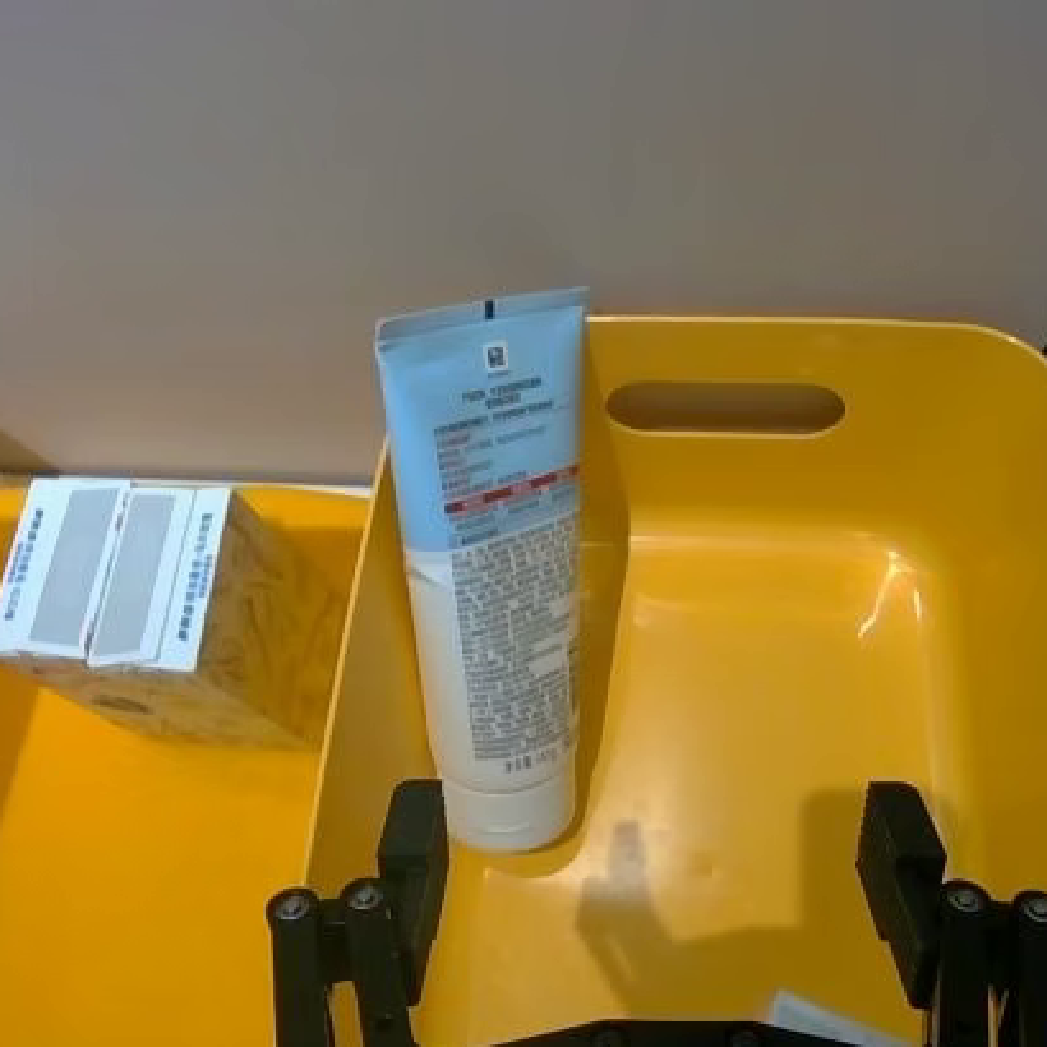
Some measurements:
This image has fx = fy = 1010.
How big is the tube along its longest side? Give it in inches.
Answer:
6.8 in
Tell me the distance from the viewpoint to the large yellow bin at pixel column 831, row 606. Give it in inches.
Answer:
15.5 in
